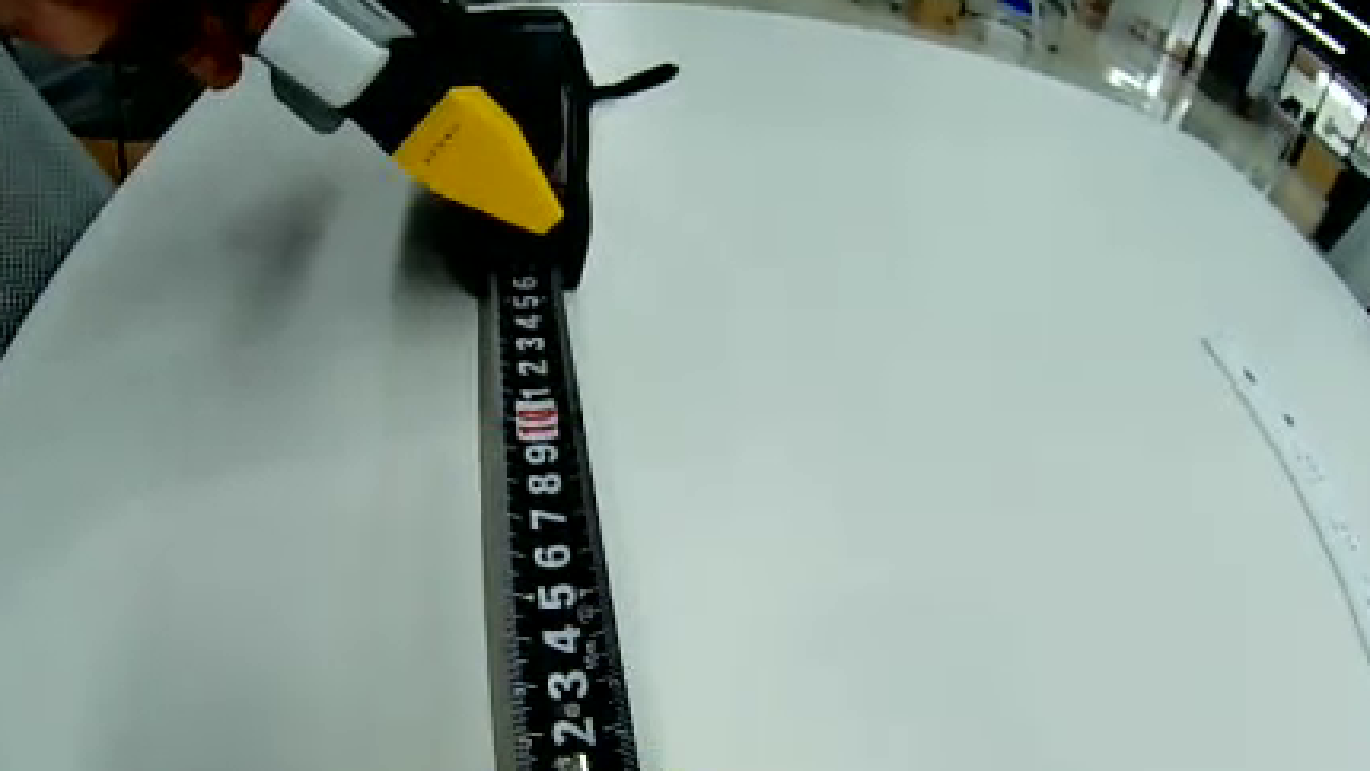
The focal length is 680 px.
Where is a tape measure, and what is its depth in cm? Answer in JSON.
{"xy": [571, 769], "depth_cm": 11.3}
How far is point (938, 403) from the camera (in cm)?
20.1
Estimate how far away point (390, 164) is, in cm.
28.4
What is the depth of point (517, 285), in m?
0.20
